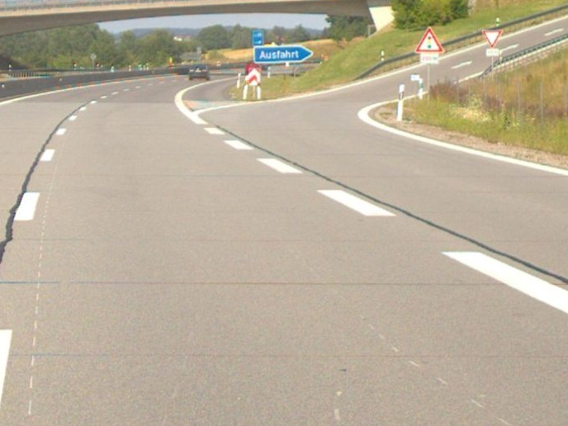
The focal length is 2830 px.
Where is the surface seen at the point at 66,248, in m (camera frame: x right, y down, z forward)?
(-1.79, 0.29, 23.31)

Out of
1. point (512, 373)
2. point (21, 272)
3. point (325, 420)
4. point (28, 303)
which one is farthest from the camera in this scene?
point (21, 272)

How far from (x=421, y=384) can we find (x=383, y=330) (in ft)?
9.29

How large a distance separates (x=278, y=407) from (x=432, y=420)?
750 mm

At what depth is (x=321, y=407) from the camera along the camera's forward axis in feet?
41.3

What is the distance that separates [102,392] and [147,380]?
550 mm

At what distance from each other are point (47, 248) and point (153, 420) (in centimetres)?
1129

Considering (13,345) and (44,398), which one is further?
(13,345)

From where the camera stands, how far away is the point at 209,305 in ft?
58.9

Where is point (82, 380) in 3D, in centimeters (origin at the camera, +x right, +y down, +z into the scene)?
(-96, 80, 1353)

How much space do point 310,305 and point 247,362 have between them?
11.7 feet

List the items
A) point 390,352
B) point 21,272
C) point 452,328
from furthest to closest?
point 21,272 > point 452,328 > point 390,352

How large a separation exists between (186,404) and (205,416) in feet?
1.84

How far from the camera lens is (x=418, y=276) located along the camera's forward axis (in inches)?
813

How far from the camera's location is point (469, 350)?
15331 mm

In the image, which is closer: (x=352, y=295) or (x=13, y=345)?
(x=13, y=345)

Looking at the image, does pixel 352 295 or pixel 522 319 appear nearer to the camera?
pixel 522 319

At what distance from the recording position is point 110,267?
2106 centimetres

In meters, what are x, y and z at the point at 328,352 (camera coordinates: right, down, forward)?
(0.24, 0.74, 15.19)

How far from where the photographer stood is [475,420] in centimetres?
1232

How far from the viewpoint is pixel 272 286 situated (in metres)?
19.4

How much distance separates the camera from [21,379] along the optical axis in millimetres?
13708

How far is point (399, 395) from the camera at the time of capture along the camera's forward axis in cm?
1323
